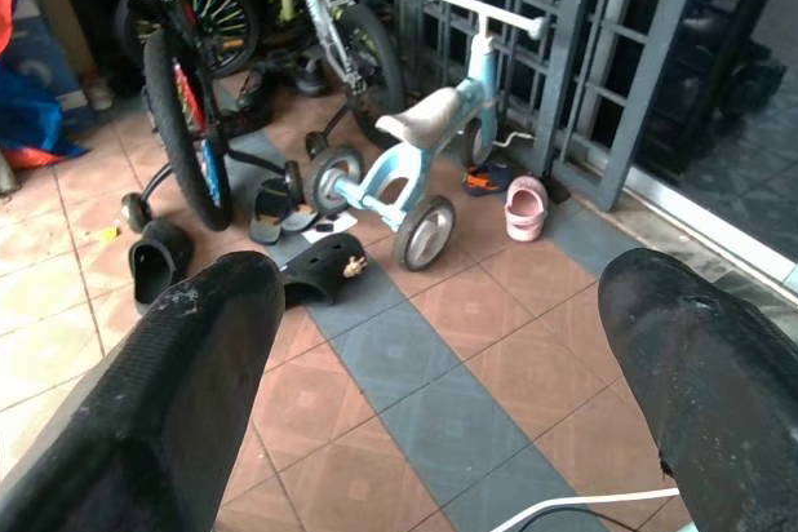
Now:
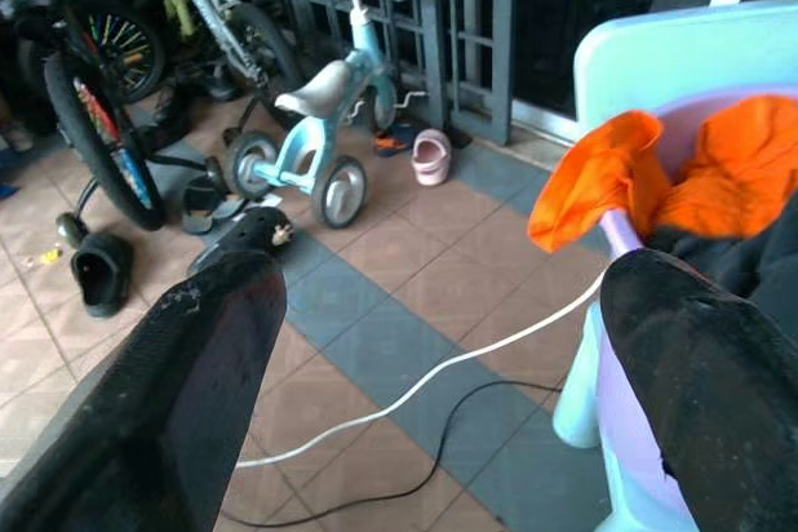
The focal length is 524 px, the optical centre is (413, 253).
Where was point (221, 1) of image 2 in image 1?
out of view
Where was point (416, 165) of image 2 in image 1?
[508, 216]
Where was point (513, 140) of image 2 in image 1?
[617, 207]
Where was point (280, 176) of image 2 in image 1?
[363, 199]
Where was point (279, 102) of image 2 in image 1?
[380, 124]
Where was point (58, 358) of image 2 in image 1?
[98, 354]
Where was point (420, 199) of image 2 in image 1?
[507, 254]
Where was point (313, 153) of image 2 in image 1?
[402, 181]
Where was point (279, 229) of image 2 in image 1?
[353, 260]
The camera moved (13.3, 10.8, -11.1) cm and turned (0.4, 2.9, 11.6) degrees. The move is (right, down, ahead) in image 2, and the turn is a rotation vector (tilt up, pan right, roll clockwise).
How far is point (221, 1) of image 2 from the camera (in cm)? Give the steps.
Match in image 1: out of view, so can't triangulate
Estimated depth ≈ 145.3 cm
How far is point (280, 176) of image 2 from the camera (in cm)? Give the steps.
Match in image 1: (363, 199)
Lens distortion: small
With the camera's turn undone = (363, 199) rotated by (-0.4, -2.9, -11.6) degrees = (327, 216)
Parallax in x = 327 - 280 = 47 px
Pixels from centre = 327 - 413 = -86 px
Depth = (focal length · move right - pixels from centre · move ahead) / parallax = (524 · 13.3 - (-86) · (-11.1)) / 47 = (6969.2 - 954.6) / 47 = 6014.6 / 47 = 128.0 cm
